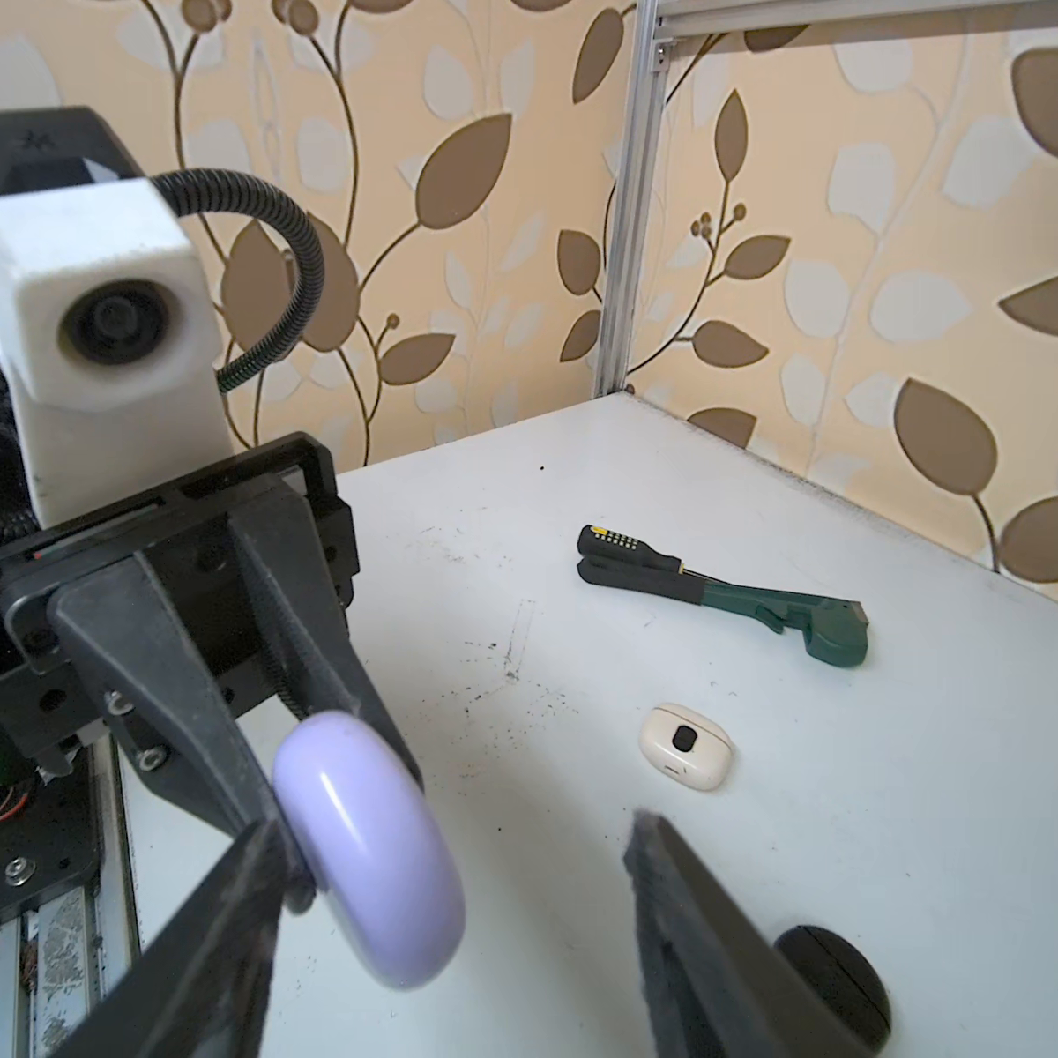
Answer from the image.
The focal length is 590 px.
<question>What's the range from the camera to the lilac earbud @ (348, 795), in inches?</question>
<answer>The camera is 4.1 in from the lilac earbud @ (348, 795).</answer>
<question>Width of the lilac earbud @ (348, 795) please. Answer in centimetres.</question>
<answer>2.3 cm or so.</answer>
